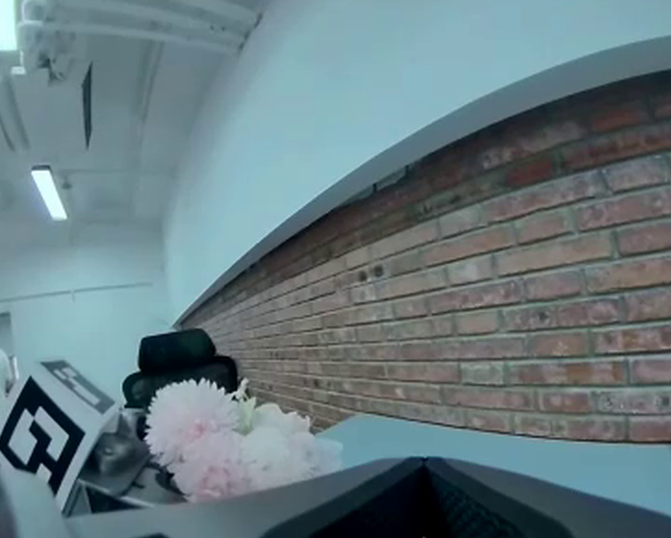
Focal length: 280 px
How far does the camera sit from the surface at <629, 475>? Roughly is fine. 0.19 metres
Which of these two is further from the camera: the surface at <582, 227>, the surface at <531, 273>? The surface at <531, 273>
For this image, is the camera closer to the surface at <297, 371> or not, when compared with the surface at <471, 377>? No
